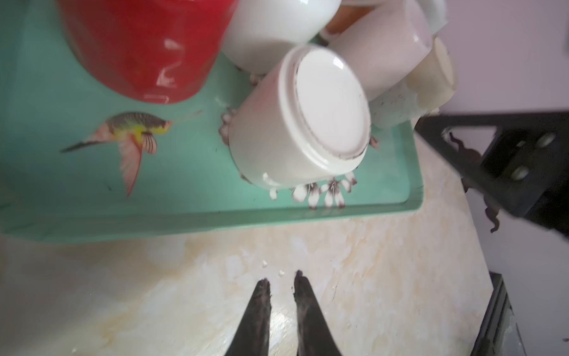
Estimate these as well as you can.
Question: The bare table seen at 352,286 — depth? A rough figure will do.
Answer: 24 centimeters

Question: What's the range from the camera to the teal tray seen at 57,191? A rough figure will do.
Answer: 11 centimeters

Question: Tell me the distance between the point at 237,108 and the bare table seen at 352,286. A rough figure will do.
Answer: 21 centimeters

